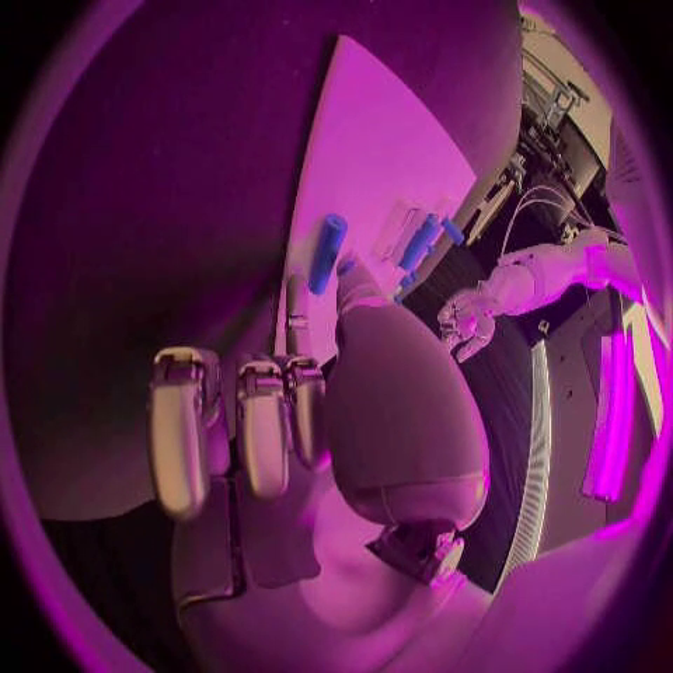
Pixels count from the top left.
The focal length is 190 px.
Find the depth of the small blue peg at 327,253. 119 mm
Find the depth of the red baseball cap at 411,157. no red baseball cap in this image
